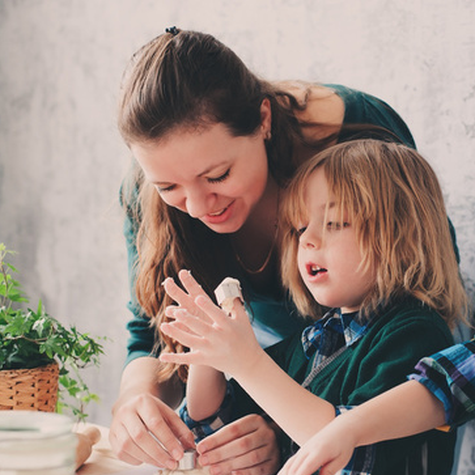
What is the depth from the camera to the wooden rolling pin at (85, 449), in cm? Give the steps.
Edges: (79, 424), (79, 469)
True size parallel to the image plane ≈ 6.8 cm
Apparent size = 469 − 424 = 45 px
Focal length ≈ 860 px
Depth = focal length × true size ÷ apparent size = 860 × 6.8 ÷ 45 = 130.0 cm
